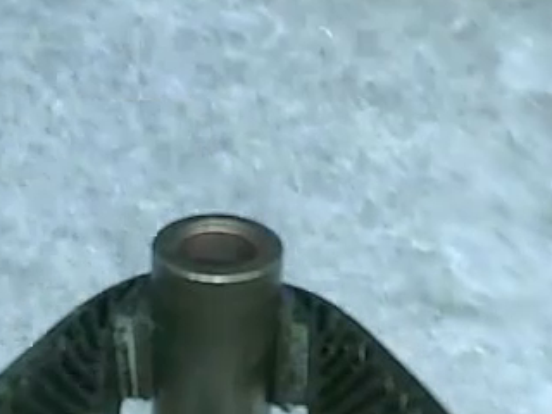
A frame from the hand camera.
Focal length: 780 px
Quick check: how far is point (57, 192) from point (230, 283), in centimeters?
8.4 cm
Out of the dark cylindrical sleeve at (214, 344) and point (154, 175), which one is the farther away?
point (154, 175)
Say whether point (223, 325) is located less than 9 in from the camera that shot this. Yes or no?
yes
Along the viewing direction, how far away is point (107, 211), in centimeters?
17.9 cm
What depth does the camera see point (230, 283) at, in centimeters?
10.6 cm
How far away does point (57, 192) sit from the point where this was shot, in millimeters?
176 mm
